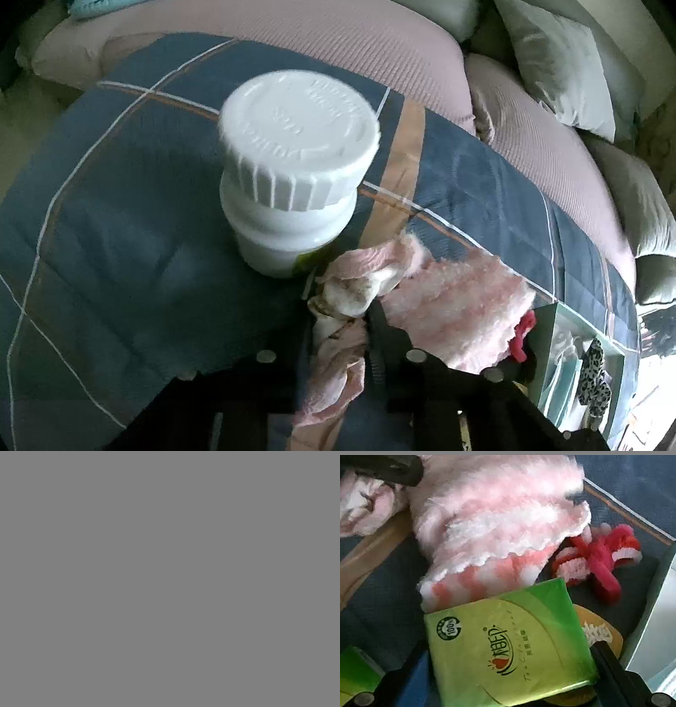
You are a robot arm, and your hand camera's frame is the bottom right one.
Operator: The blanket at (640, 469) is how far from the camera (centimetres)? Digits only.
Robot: 20.6
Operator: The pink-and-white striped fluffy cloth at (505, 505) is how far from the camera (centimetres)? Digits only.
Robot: 12.6
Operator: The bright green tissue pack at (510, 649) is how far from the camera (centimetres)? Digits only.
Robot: 10.2
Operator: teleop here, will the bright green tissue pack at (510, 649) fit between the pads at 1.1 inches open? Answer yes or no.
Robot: no
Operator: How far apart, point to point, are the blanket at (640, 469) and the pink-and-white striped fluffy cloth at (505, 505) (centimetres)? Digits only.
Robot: 15.0
